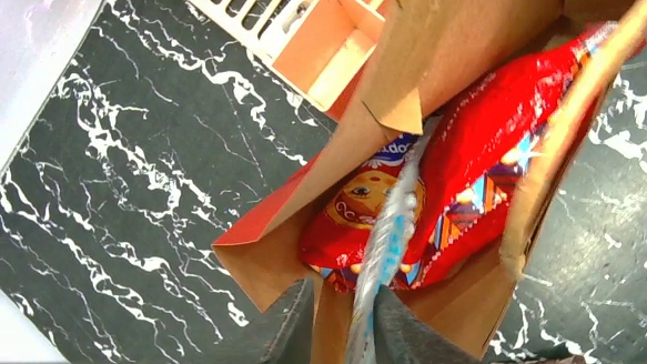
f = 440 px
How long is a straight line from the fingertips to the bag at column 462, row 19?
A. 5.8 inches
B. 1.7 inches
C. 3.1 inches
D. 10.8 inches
A. 5.8 inches

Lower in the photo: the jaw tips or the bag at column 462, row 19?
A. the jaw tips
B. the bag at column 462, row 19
A. the jaw tips

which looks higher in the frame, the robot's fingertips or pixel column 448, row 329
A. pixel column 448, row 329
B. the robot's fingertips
B. the robot's fingertips

